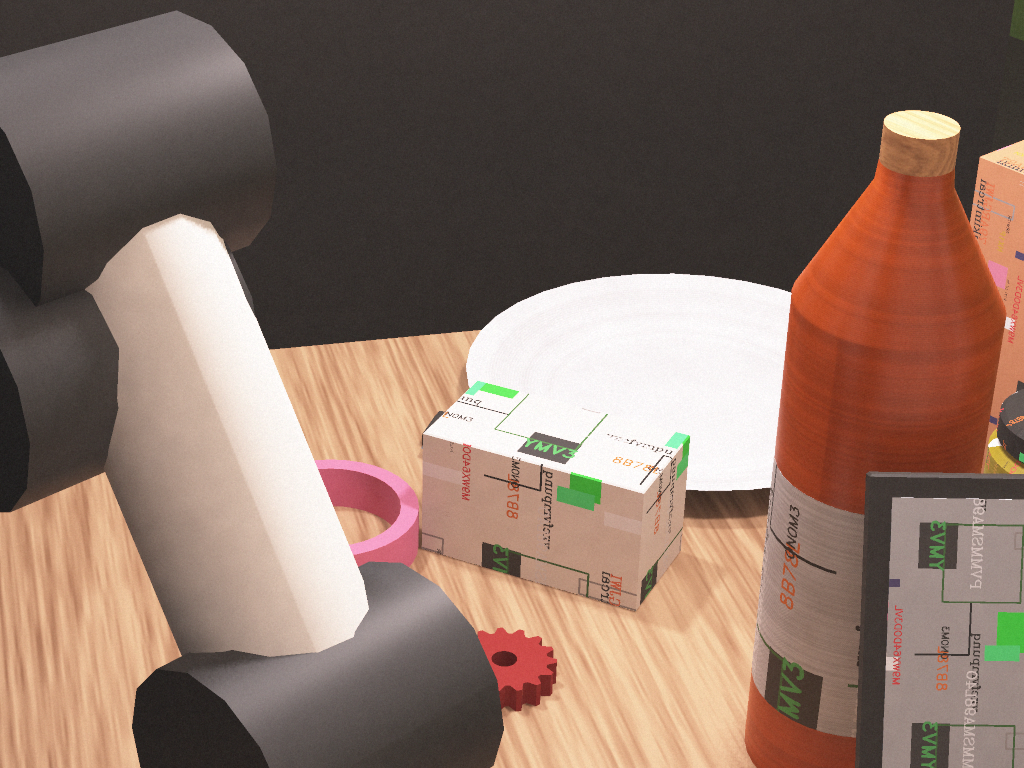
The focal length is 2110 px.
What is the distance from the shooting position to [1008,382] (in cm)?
109.8

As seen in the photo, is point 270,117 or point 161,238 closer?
point 161,238

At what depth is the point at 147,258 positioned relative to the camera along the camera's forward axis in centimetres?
64.3

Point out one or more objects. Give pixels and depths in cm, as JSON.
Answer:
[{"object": "bottle", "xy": [859, 411], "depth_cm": 85.1}]

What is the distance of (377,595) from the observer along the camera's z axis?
0.679m

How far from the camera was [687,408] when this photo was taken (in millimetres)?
1249

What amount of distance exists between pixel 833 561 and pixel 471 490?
0.827ft

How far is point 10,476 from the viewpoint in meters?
0.644

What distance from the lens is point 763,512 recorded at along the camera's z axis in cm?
115.9

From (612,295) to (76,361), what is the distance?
741 mm

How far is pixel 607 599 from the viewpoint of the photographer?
1077mm

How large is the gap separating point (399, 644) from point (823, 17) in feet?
3.462

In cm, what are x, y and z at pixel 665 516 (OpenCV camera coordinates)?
(7.9, 6.8, 108.1)

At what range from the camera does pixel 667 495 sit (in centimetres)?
107.6

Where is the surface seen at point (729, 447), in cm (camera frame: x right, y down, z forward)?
(12.5, 3.6, 121.1)

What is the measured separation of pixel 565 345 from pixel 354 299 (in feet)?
1.198

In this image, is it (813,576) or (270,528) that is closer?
(270,528)
